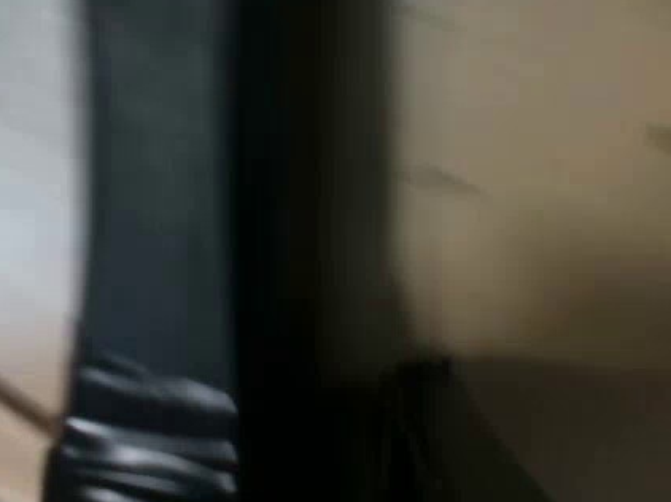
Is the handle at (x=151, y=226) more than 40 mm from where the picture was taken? Yes
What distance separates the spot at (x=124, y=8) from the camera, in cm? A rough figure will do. Roughly 9 cm
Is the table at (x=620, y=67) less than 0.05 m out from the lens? No
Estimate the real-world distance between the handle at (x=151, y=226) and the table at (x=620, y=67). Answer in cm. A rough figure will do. Roughly 5 cm
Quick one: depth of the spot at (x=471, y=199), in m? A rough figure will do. Roughly 0.11 m
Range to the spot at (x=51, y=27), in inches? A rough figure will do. Roughly 4 in
